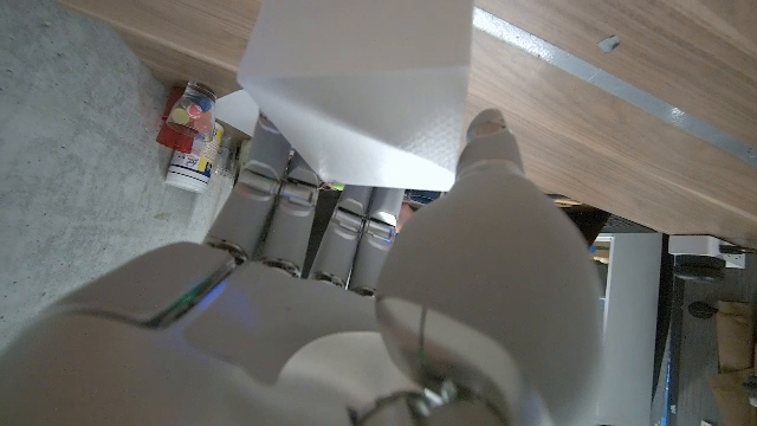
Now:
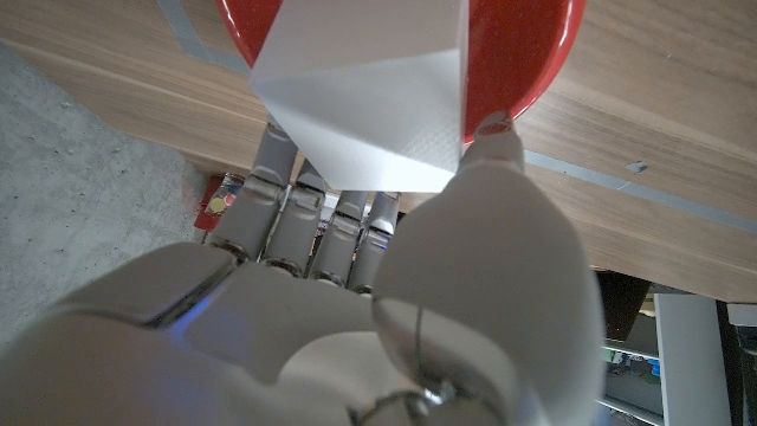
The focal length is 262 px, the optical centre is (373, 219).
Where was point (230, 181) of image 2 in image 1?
[193, 92]
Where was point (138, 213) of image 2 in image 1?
[87, 112]
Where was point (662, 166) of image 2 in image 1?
[633, 42]
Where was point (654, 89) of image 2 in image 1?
out of view
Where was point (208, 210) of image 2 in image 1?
[170, 120]
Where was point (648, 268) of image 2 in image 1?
[607, 194]
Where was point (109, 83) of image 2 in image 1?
out of view
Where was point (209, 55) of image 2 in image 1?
out of view
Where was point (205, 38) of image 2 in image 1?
out of view
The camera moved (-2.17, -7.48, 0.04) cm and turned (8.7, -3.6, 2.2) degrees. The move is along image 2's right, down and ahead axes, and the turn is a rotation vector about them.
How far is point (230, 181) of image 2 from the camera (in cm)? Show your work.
Same point in image 1: (193, 92)
Lens distortion: small, but non-square pixels can throw off triangulation
Depth ~ 67.7 cm
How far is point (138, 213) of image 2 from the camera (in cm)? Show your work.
Same point in image 1: (87, 112)
Lens distortion: small, but non-square pixels can throw off triangulation
Depth ~ 54.3 cm
